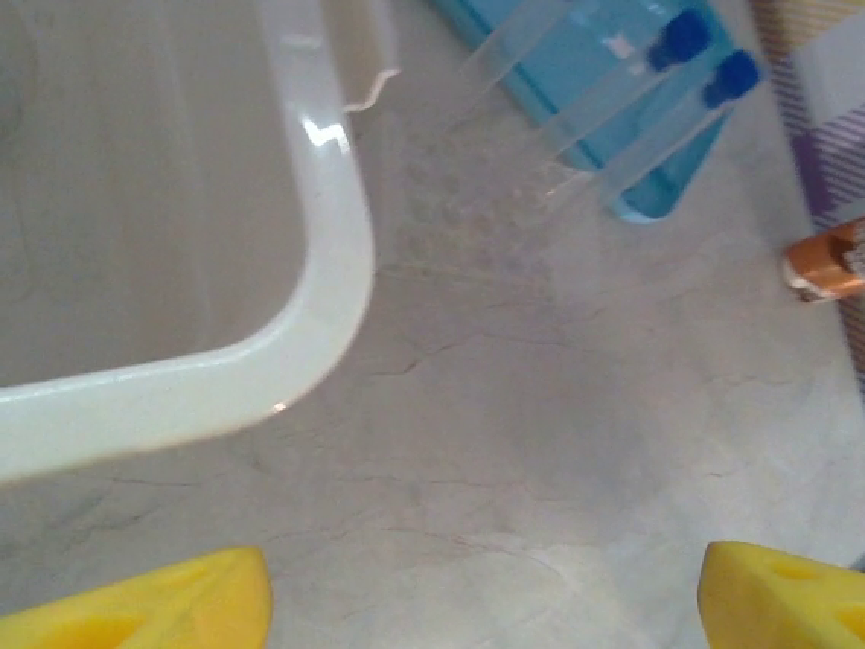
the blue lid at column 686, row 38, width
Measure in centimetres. About 1.5 centimetres
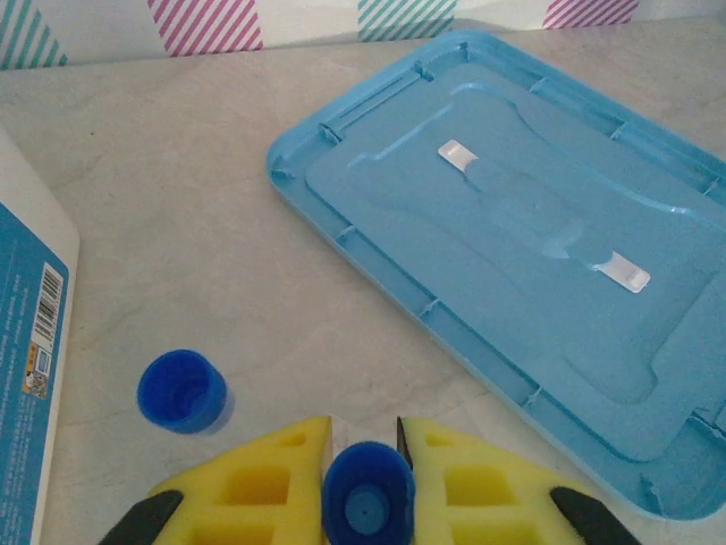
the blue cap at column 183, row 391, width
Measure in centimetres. About 1.7 centimetres
